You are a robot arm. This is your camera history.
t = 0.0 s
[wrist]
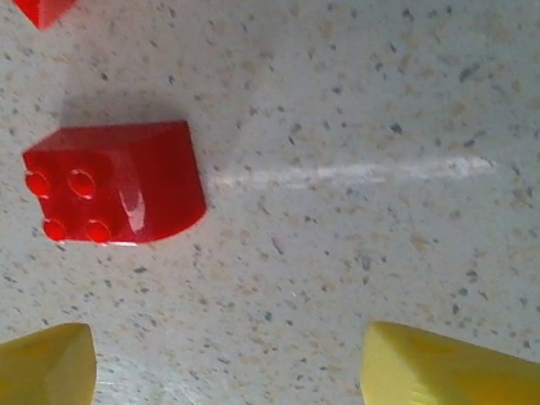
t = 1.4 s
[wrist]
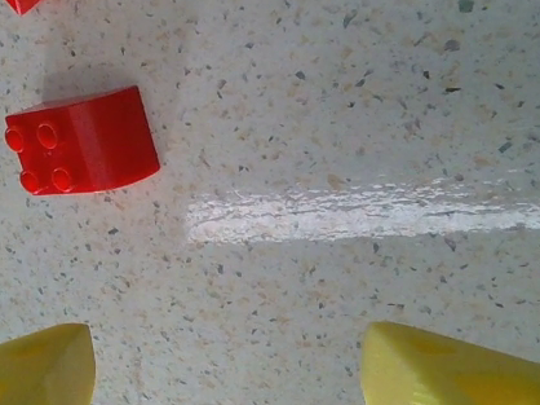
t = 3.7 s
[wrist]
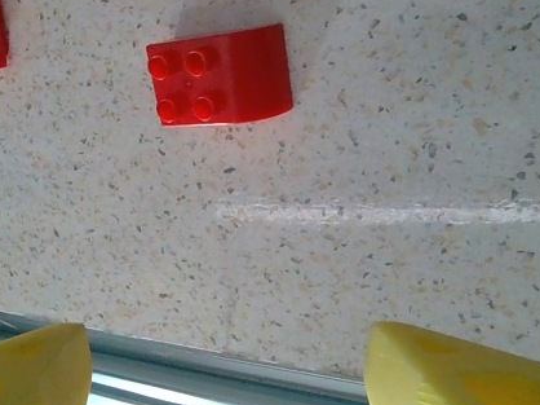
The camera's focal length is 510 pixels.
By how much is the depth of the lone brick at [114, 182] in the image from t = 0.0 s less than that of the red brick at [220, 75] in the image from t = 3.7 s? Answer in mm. 34 millimetres
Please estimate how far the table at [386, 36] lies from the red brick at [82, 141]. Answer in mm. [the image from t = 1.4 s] 101 millimetres
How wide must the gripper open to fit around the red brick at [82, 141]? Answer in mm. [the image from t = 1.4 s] 32 millimetres
